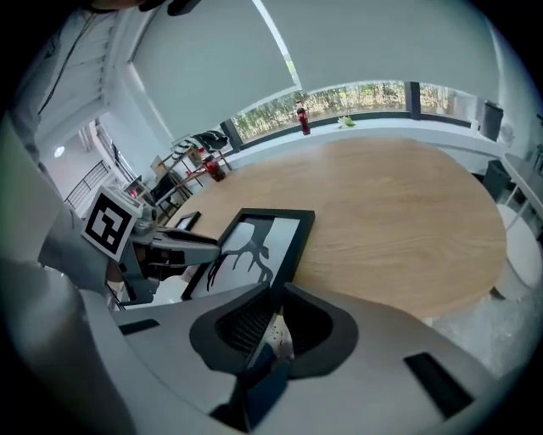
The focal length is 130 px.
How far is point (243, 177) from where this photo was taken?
1.490 feet

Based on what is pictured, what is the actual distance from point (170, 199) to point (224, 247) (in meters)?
2.622

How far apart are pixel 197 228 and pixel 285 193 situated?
255 millimetres

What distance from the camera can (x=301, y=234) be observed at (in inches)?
6.66

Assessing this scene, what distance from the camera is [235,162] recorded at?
1209mm

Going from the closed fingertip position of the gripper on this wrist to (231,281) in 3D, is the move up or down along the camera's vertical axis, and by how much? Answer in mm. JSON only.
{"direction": "down", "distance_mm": 33}

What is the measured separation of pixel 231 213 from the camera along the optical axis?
0.302 metres

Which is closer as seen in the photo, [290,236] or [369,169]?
[290,236]

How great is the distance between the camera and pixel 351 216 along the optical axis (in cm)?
17.2

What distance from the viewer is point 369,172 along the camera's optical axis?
22.3 cm

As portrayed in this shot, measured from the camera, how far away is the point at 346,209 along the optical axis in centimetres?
18.4

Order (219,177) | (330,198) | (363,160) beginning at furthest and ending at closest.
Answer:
(219,177) > (363,160) > (330,198)

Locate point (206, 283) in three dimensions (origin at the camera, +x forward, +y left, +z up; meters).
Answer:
(0.171, 0.102, -0.100)

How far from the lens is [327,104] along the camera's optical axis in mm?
823

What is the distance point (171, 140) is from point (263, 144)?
1.512 m

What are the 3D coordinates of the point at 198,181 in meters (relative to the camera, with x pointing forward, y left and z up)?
(1.718, 1.118, 0.545)

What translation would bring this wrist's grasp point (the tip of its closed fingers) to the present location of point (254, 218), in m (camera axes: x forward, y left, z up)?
(0.128, 0.026, 0.051)

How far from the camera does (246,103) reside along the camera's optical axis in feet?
2.928

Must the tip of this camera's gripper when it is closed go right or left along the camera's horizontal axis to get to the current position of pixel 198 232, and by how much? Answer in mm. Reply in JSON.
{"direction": "left", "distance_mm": 185}

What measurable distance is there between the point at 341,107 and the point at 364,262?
4.202ft

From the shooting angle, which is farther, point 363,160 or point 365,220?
point 363,160

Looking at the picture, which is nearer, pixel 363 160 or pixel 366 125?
pixel 363 160

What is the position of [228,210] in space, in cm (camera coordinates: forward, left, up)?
(32.1, 11.5, 2.0)

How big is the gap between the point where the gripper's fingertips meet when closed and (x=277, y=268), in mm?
47

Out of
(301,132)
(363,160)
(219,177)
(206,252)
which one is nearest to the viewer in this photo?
(206,252)

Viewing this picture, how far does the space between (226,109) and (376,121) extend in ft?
4.246

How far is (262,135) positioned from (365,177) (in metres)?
1.340
